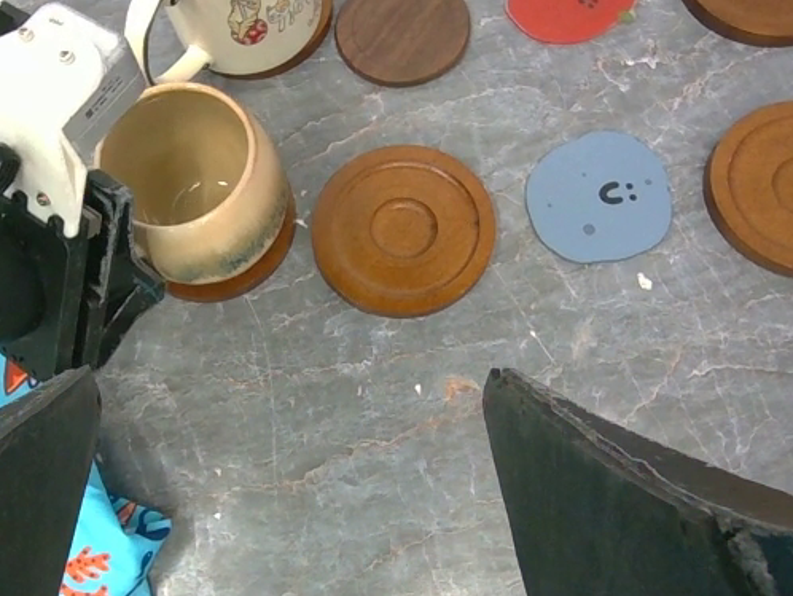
If the gripper's fingertips can go 260mm, is the blue-grey coaster seen at (x=596, y=190) too far away to reach in a straight line? yes
Picture the camera frozen in place: which way must the beige mug seen at (x=188, y=150) move to reach the horizontal centre of the image? right
